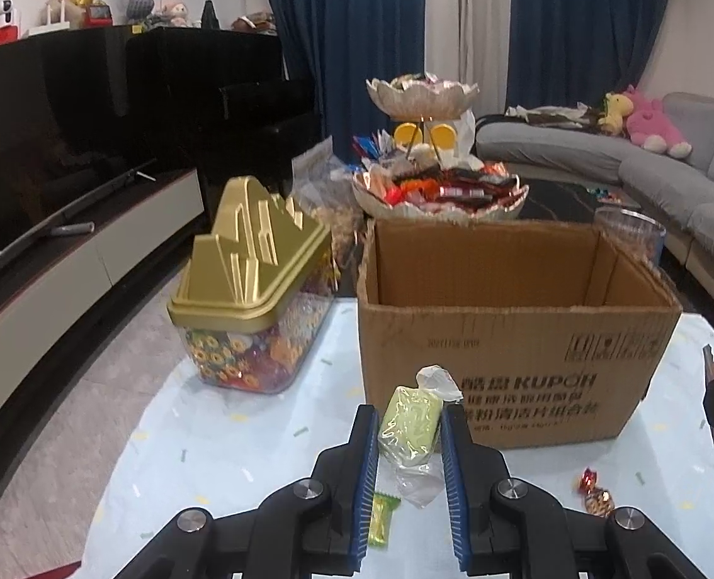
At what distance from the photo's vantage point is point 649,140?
5.320 ft

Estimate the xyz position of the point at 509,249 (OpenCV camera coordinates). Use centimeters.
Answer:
(14.5, -4.0, 34.9)

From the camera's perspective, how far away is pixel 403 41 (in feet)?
7.169

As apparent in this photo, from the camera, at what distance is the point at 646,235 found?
34.3 cm

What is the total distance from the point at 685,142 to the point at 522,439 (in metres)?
2.325

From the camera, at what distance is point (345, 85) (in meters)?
2.421

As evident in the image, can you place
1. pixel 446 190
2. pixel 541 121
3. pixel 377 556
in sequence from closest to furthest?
1. pixel 377 556
2. pixel 446 190
3. pixel 541 121

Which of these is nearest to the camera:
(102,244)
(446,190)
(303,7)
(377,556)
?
(377,556)

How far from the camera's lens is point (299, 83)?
226.4 centimetres

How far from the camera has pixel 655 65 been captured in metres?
1.843

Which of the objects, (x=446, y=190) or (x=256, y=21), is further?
(x=256, y=21)

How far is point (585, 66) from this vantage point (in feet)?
6.584

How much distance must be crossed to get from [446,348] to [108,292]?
1.305 m

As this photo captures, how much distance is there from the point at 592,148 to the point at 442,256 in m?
1.802

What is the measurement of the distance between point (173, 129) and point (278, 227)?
1572 millimetres

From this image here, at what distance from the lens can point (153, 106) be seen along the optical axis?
4.889 ft

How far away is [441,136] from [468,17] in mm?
1855

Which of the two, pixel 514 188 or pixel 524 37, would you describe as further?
pixel 524 37

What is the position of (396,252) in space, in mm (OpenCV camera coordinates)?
(37, -35, 362)

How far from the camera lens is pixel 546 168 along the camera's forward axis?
5.624 ft

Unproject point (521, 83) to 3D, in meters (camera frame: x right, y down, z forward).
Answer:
(1.061, -1.437, 2.197)

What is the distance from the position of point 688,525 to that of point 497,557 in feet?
1.002

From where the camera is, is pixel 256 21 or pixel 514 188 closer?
pixel 514 188
